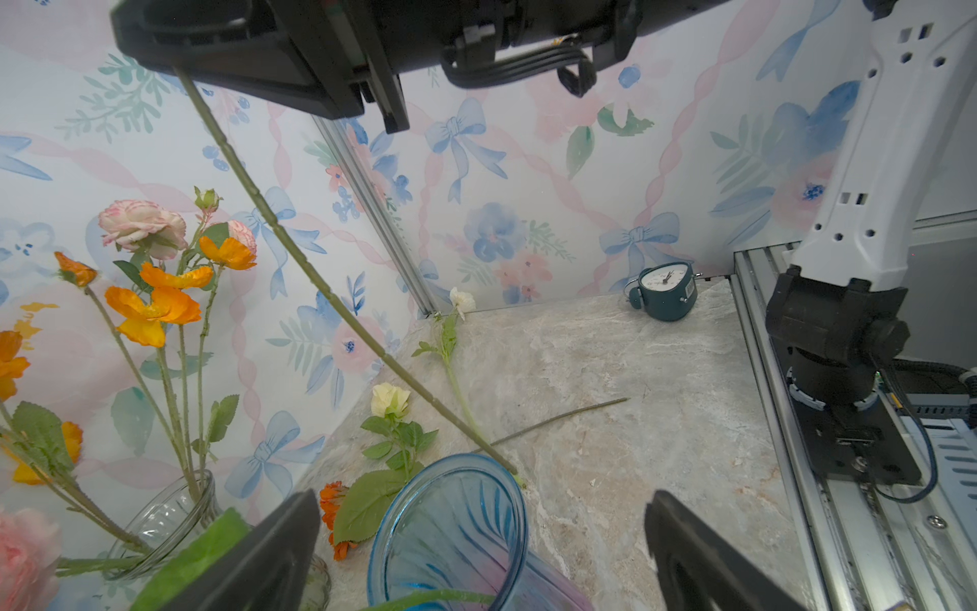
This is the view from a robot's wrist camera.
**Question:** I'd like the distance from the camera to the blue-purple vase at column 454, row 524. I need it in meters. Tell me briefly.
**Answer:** Roughly 0.236 m.

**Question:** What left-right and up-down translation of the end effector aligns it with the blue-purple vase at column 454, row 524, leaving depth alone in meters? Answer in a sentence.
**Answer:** Translate 0.019 m left and 0.141 m down.

